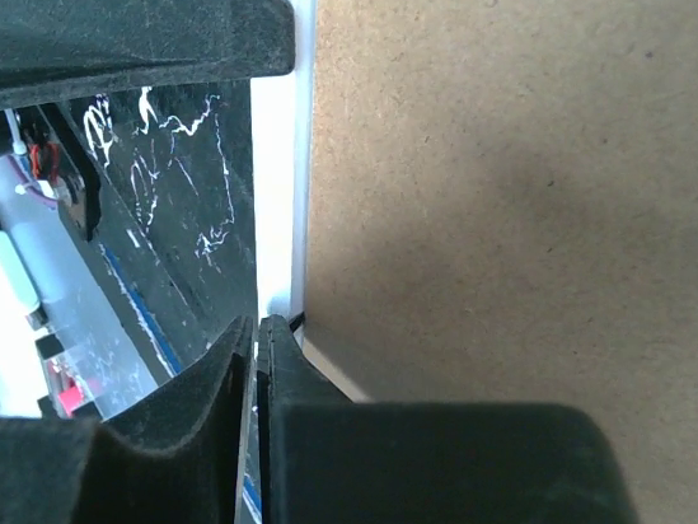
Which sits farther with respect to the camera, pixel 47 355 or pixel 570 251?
pixel 47 355

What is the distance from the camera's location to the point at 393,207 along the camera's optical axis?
108 millimetres

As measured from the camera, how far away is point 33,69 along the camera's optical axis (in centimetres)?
9.4

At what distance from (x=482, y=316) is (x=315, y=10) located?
0.06m

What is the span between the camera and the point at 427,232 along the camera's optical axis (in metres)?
0.10

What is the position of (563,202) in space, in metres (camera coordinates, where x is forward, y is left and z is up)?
(0.083, -0.030, 0.008)

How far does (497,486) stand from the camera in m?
0.03

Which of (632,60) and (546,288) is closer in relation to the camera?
(632,60)

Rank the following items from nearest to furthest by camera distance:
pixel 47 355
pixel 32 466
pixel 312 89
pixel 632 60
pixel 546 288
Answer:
1. pixel 32 466
2. pixel 632 60
3. pixel 546 288
4. pixel 312 89
5. pixel 47 355

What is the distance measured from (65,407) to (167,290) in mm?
639

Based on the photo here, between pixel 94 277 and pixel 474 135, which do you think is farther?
pixel 94 277

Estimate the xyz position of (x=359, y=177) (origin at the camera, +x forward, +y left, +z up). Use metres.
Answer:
(0.112, -0.002, 0.017)

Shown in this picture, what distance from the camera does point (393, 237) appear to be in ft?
0.37

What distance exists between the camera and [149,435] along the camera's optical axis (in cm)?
6.8

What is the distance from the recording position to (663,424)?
8.6 centimetres

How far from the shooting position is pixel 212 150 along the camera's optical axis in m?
0.17

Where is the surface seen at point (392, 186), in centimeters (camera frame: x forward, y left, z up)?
(10.6, -0.8, 1.4)

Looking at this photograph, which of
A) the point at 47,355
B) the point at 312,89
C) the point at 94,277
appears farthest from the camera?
the point at 47,355

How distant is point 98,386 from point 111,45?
0.56 meters

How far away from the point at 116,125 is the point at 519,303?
19.5 cm

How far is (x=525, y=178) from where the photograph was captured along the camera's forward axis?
3.36 inches

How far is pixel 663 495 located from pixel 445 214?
5.5 cm

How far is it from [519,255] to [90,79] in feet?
0.26
